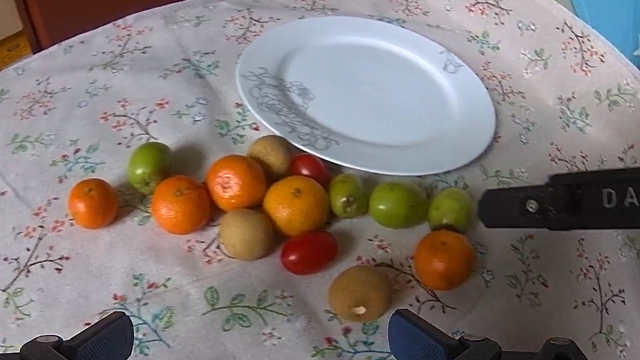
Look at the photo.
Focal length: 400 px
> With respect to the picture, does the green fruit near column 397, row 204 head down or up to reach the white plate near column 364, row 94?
up
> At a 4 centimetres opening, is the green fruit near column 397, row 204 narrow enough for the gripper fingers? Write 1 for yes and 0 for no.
1
